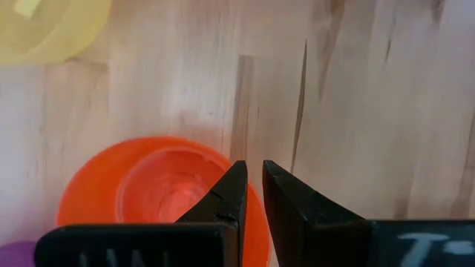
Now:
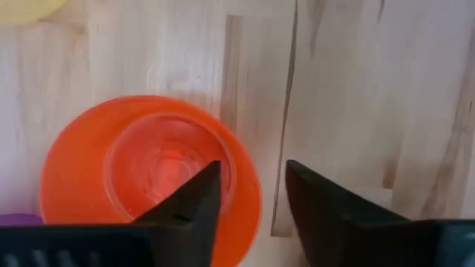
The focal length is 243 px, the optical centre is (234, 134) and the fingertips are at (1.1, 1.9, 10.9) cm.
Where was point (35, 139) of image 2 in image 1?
[54, 171]
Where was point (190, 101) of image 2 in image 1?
[201, 136]
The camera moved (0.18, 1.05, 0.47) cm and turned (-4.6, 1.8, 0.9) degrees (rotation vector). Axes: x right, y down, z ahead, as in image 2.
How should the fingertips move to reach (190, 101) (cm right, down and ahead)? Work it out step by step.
Match in image 1: (201, 136)
Lens distortion: small
Corrected for the turn = (201, 136) rotated by (4.6, -1.8, -0.9) degrees = (193, 117)
Shift in y = 117 - 101 = 16 px
Pixels from centre = 117 - 134 = -17 px
Depth = (focal length * move down - pixels from centre * move ahead) / shift = (243 * 1.05 - (-17) * 0.47) / 16 = (255.15 - (-7.99)) / 16 = 263.14 / 16 = 16.4 cm
Right of the camera = (x - centre x) * depth / focal length = (190 - 234) * 16.4 / 243 = -3.0 cm
Down from the camera = (y - centre y) * depth / focal length = (101 - 134) * 16.4 / 243 = -2.2 cm
From the fingertips = (right, down, depth) - fingertips = (-3.0, -2.2, 16.4) - (1.1, 1.9, 10.9) = (-4.1, -4.1, 5.5) cm
If I closed now, would that point be between the fingertips? no
